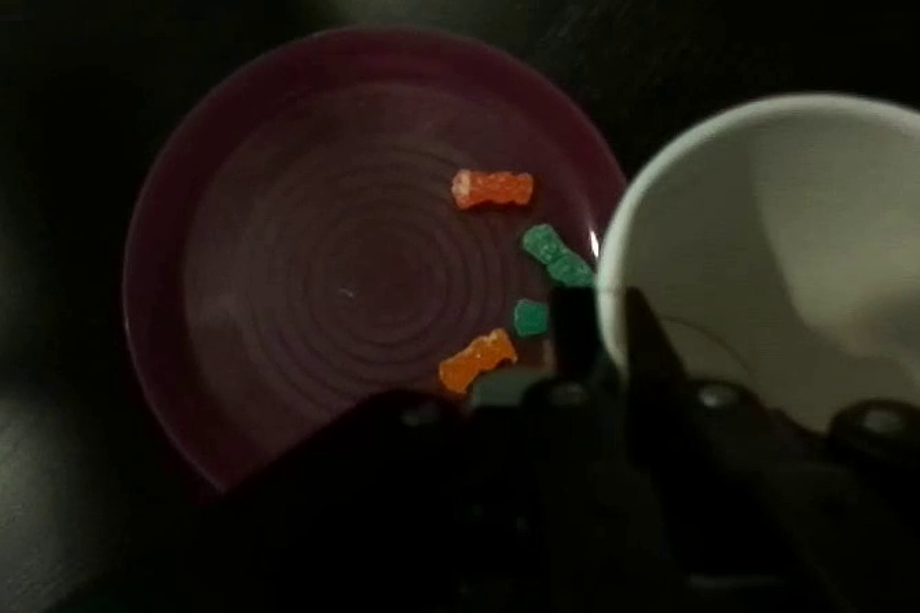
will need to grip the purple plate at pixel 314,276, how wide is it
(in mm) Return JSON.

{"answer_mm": 127}

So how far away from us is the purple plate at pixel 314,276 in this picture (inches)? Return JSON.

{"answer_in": 14.7}

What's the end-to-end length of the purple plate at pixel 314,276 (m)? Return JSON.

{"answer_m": 0.181}

